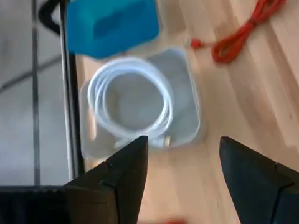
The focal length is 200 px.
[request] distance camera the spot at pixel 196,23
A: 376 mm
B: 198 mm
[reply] A
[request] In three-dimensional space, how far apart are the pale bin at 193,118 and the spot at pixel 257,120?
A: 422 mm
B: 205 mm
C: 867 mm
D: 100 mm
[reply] D
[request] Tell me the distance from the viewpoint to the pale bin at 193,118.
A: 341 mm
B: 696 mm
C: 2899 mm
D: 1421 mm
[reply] A
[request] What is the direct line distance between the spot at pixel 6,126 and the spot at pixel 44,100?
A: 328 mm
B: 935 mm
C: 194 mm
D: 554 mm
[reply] D
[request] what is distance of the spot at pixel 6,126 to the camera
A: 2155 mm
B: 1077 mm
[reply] A
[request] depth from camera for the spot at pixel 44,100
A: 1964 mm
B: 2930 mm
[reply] A
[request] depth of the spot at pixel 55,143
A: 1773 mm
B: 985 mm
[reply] A
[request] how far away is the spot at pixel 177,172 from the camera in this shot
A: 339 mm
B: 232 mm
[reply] A
